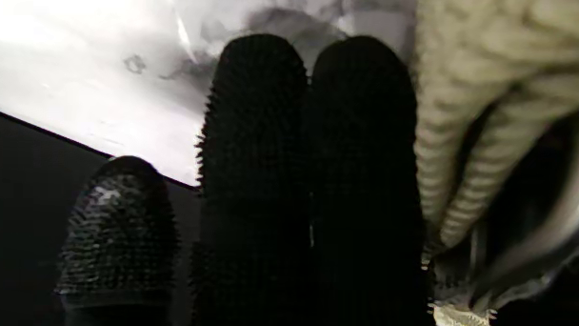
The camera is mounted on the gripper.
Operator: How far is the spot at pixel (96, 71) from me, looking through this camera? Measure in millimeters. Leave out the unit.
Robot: 128
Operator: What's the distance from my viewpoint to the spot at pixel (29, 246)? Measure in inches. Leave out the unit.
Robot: 6.2
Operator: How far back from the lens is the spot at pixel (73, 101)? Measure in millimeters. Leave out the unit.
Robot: 145
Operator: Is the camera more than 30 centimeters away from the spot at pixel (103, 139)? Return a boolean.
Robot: false
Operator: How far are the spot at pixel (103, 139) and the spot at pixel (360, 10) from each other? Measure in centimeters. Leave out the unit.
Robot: 10.7
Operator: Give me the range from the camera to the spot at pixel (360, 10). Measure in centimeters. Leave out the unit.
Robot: 8.9
